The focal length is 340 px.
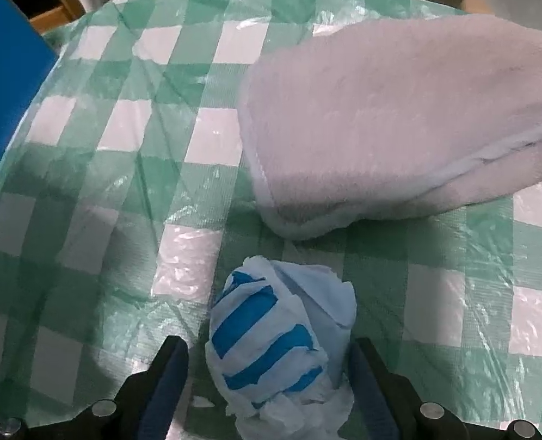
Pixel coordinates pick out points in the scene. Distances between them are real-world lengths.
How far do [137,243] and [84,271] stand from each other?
0.108 ft

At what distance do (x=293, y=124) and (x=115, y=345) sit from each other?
13.0 cm

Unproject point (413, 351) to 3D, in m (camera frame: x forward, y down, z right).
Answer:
(0.128, 0.056, 0.063)

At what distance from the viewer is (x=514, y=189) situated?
131mm

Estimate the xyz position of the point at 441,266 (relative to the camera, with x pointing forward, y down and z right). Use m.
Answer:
(0.140, 0.020, 0.079)

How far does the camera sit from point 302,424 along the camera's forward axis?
8.8cm

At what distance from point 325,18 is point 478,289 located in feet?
0.577

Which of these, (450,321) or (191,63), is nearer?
(450,321)

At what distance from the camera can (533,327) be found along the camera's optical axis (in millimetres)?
122

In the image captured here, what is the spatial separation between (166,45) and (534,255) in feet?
0.817

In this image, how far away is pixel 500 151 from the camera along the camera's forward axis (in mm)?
121

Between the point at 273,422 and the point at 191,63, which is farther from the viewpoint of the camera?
the point at 191,63

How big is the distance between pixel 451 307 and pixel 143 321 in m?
0.142

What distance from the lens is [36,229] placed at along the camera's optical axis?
0.156m

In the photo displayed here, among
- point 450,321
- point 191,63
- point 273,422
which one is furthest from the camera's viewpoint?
point 191,63

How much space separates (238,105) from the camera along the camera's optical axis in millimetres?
167

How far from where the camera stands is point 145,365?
135 mm

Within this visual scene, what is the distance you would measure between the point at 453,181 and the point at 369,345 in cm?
7.9

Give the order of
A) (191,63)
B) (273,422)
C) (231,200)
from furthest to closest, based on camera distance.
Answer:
(191,63), (231,200), (273,422)

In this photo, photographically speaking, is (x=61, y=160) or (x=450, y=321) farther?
(x=61, y=160)

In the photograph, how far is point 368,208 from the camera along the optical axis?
13.1cm

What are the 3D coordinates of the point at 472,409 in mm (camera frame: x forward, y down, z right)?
(114, 83, 93)

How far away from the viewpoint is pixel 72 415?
124 mm
